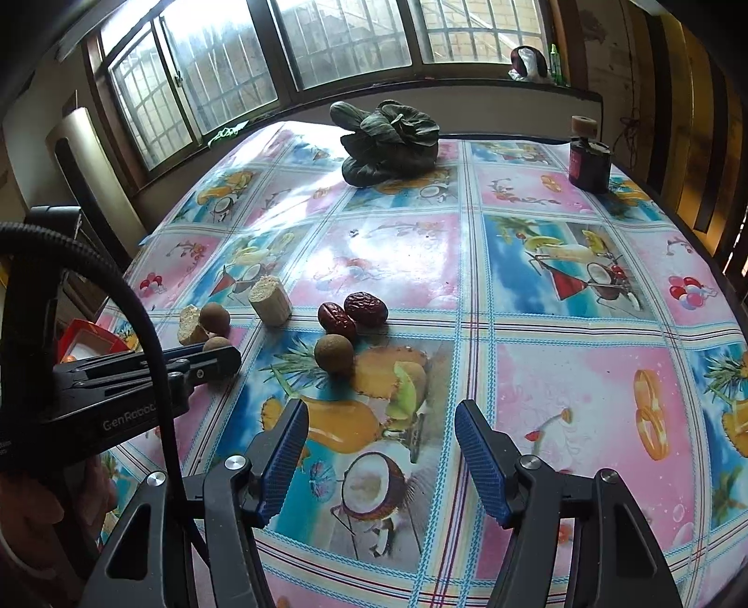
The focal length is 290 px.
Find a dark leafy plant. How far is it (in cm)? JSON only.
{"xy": [393, 142], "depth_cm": 30.8}
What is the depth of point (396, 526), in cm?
10.5
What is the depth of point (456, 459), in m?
0.12
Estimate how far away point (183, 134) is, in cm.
121.7
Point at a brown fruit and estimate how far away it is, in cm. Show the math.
Pixel: (362, 307)
Opposite edges: (346, 298), (386, 320)
Span in the image = sqrt((386 - 346)^2 + (320 - 298)^2) = 46 px
Actual span ≈ 2.8 cm
Distance = focal length * actual span / span in the image = 290 * 2.8 / 46 = 17.7 cm
